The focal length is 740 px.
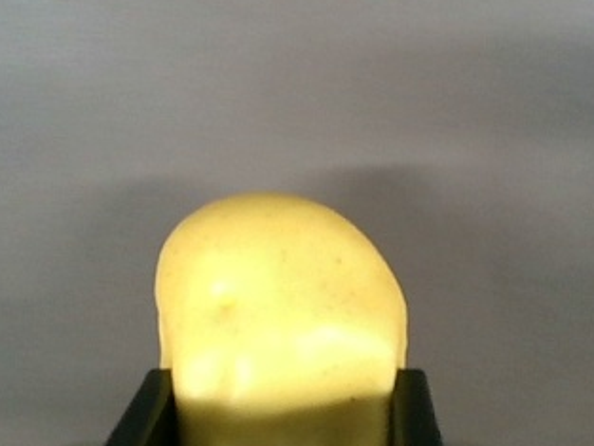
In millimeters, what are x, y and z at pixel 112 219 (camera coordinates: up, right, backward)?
(2, -57, -234)

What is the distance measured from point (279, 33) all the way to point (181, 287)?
0.318ft

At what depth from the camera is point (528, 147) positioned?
22.3 centimetres

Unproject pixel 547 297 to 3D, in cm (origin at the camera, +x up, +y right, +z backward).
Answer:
(-2.4, 8.0, -23.4)

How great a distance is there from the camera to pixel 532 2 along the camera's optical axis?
0.698 ft

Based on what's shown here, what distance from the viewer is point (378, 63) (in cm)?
21.9

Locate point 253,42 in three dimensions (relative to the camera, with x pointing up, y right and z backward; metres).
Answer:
(0.055, -0.013, -0.219)

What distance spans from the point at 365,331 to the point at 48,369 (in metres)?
0.14

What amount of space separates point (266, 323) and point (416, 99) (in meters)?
0.10

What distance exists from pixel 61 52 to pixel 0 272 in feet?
0.24

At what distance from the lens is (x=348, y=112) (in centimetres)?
22.3

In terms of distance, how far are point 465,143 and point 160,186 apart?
9.6 centimetres

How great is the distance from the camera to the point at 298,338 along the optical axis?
0.485 ft

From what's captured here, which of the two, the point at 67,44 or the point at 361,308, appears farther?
the point at 67,44

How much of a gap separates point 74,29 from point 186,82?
0.122 ft

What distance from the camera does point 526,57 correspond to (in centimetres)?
21.7

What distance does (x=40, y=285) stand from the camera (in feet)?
0.79

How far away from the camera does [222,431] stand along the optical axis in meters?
0.15

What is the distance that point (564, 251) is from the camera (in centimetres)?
23.0

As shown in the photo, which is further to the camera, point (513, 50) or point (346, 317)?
point (513, 50)
